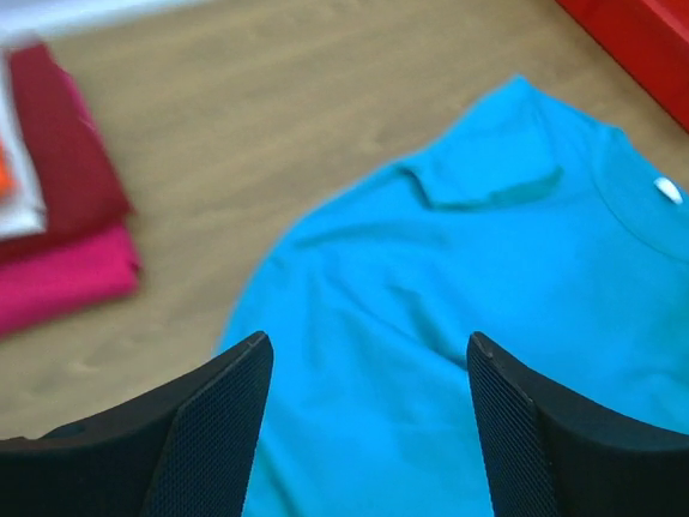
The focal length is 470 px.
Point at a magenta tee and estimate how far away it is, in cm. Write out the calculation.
Position in the image: (60, 284)
Edge pixels: (53, 247), (74, 309)
Apparent size = √((74 - 53)² + (309 - 247)²) = 65 px
True size ≈ 4.7 cm
Distance = focal length × true size / apparent size = 470 × 4.7 / 65 = 34.0 cm
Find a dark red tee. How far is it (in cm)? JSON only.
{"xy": [66, 158], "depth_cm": 33.3}
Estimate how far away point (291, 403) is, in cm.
33.9
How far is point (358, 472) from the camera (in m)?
0.329
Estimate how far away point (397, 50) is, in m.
0.499
